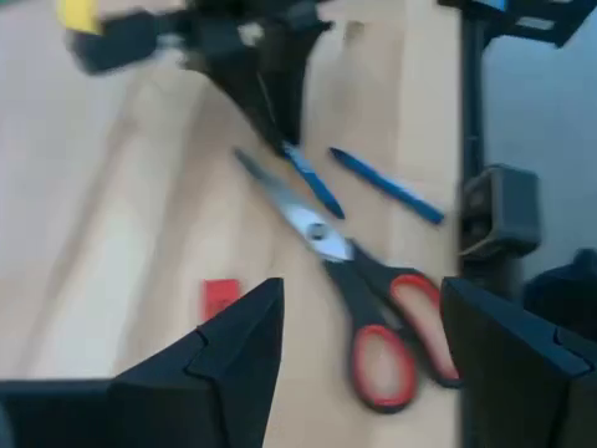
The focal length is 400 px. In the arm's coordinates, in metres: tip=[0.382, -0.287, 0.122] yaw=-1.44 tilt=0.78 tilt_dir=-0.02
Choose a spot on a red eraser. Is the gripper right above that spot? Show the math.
Red eraser: pixel (220, 290)
Going straight down, the gripper lands at: (315, 352)
Offset right in the picture ≈ -0.054 m
Offset up in the picture ≈ 0.032 m
Picture right, in the arm's axes = (cos(yaw), sin(yaw)) = (cos(-1.44), sin(-1.44)) = (0.130, -0.991)
Picture up, in the arm's axes = (-sin(yaw), cos(yaw)) = (0.991, 0.130)
Move = offset right × picture right + offset up × picture up = -0.054 × (0.130, -0.991) + 0.032 × (0.991, 0.130) = (0.025, 0.058) m
Goal = tip + move = (0.382, -0.287) + (0.025, 0.058) = (0.407, -0.229) m
Distance to move = √(0.025² + 0.058²) = 0.063 m
Lined up (within 0.02 m)? 0.063 ≥ 0.02, so no
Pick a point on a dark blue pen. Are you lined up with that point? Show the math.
Dark blue pen: pixel (394, 191)
Going straight down, the gripper lands at: (315, 352)
Offset right in the picture ≈ 0.051 m
Offset up in the picture ≈ 0.100 m
Picture right, in the arm's axes = (cos(yaw), sin(yaw)) = (cos(-1.44), sin(-1.44)) = (0.130, -0.991)
Picture up, in the arm's axes = (-sin(yaw), cos(yaw)) = (0.991, 0.130)
Move = offset right × picture right + offset up × picture up = 0.051 × (0.130, -0.991) + 0.100 × (0.991, 0.130) = (0.106, -0.038) m
Goal = tip + move = (0.382, -0.287) + (0.106, -0.038) = (0.488, -0.325) m
Distance to move = √(0.106² + (-0.038)²) = 0.113 m
Lined up (within 0.02 m)? 0.113 ≥ 0.02, so no
